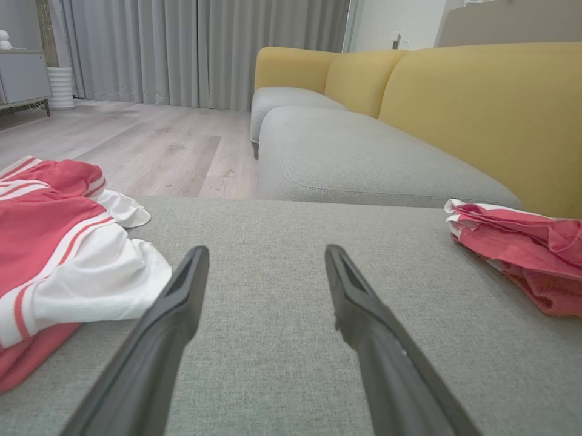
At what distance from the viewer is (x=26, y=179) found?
252 mm

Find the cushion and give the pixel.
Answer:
(205,325)

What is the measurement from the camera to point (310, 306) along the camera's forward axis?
223 mm

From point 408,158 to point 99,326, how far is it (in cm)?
74.5

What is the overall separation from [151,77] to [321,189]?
10.976ft

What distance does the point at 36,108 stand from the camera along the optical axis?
244.0 centimetres

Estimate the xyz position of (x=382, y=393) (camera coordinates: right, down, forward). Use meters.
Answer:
(0.020, 0.039, 0.066)

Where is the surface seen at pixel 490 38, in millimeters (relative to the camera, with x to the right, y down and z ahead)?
(839, -757, 1312)

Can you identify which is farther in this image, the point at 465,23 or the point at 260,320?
the point at 465,23

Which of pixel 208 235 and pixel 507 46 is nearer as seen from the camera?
pixel 208 235

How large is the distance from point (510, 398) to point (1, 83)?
8.997 ft

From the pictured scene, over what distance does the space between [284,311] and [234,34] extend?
3568 millimetres

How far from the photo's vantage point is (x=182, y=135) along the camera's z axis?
214.3 centimetres

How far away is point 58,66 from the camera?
2471 millimetres

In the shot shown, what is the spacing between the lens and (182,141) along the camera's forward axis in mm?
1994

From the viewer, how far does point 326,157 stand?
70.3 cm

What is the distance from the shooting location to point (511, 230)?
0.269 metres

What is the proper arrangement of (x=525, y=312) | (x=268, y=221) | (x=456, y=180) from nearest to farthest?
(x=525, y=312), (x=268, y=221), (x=456, y=180)

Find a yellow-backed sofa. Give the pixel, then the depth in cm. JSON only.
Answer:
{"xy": [513, 109], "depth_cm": 80.0}
